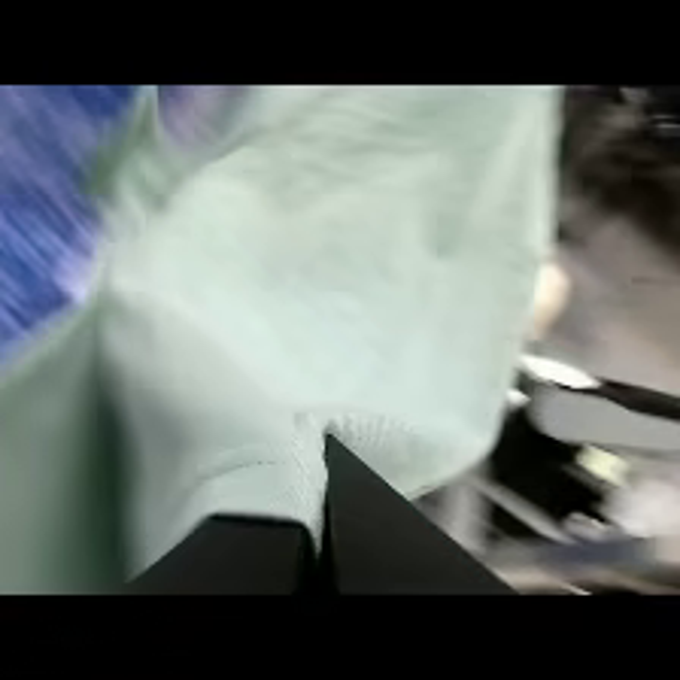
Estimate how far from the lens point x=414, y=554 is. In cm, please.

I'd say 11.7 cm.

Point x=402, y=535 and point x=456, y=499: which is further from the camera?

I think point x=456, y=499.

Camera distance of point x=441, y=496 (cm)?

75.6 cm, roughly.

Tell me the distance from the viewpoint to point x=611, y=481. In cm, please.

About 74.7 cm.

